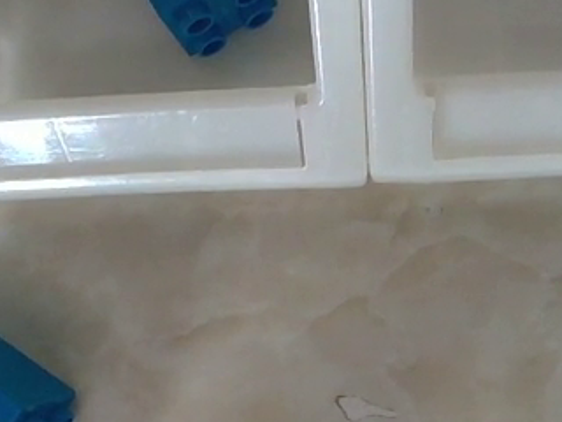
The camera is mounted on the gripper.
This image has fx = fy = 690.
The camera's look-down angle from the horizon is 78°.
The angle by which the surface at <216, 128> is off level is 45°.
